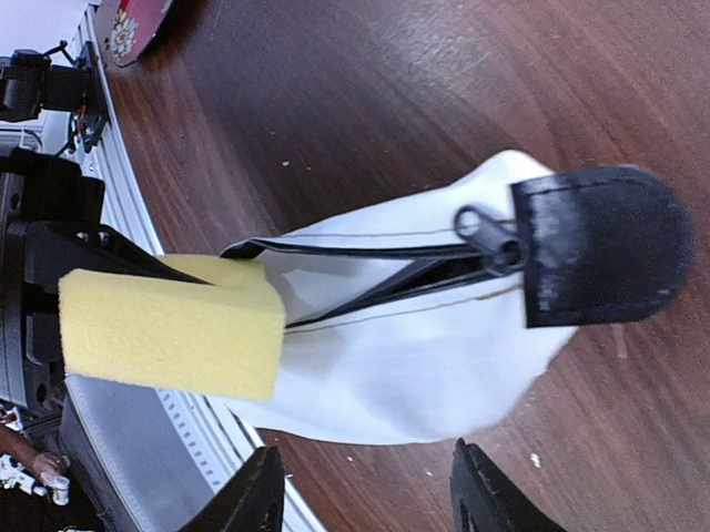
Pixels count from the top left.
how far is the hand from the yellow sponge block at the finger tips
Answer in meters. ~0.069 m
